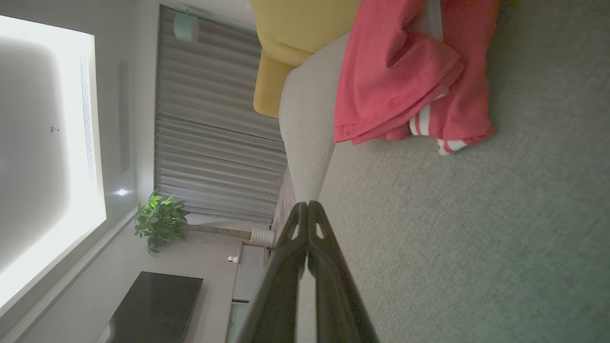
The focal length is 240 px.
- Say which is more distant from the camera: the garment near (396, 81) or the potted plant near (159, 219).
- the potted plant
- the depth at the spot at pixel (365, 21)?
- 19.0 cm
- What is the distance between the camera and the spot at pixel (350, 289)?
- 6.3 cm
- Estimate how far from the lens the spot at pixel (229, 296) is.
- 283.2 cm
- How far is it from the spot at pixel (411, 95) over to the potted plant near (159, 219)?
- 380.7 cm
- How far does the spot at pixel (411, 95) lie from the point of view of this shot?
- 14.5 cm
- Range to the spot at pixel (100, 117)?
- 277.9 cm
- What is the distance between the garment near (396, 81) and the spot at pixel (365, 21), measured point to point?
- 8.2 cm
